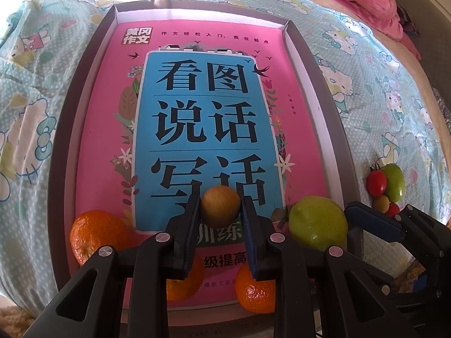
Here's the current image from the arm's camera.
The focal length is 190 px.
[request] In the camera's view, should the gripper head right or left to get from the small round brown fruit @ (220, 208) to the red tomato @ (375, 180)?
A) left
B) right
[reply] B) right
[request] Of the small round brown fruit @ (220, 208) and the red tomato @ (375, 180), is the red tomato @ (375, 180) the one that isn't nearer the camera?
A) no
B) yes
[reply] B) yes
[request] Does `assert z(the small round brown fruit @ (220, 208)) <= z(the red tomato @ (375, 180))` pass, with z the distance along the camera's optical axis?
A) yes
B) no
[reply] A) yes
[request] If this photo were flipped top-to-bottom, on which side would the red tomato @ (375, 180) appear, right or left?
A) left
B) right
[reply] B) right
